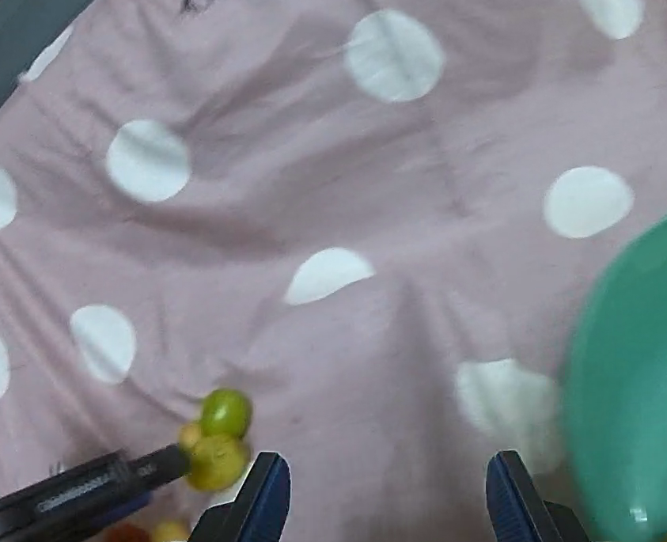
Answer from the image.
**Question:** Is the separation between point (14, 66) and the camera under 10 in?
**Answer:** No

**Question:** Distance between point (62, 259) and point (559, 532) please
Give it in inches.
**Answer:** 16.6

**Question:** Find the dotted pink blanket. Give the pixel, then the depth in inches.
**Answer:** (395, 175), 14.0 in

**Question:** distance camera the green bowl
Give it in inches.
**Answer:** 6.4

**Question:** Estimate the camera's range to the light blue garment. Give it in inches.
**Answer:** Not in the image

